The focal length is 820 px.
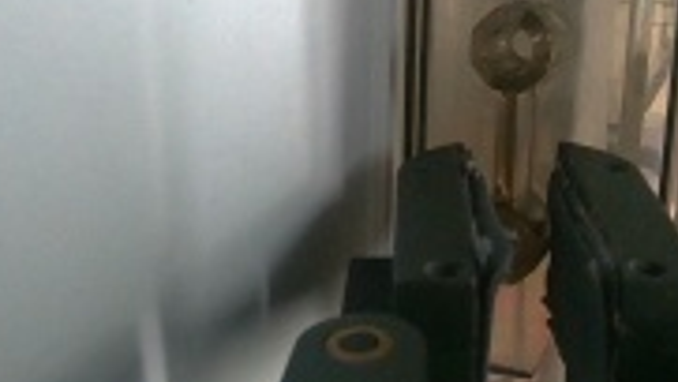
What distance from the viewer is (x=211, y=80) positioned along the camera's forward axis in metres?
0.09

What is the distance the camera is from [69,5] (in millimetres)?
69

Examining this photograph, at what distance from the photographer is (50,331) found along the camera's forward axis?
0.246ft

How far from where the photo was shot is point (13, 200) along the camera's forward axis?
68 millimetres

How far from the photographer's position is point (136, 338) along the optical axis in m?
0.08

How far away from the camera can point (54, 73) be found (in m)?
0.07

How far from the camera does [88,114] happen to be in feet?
0.24

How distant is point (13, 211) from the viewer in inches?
2.70

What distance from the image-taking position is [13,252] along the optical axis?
7.0 cm
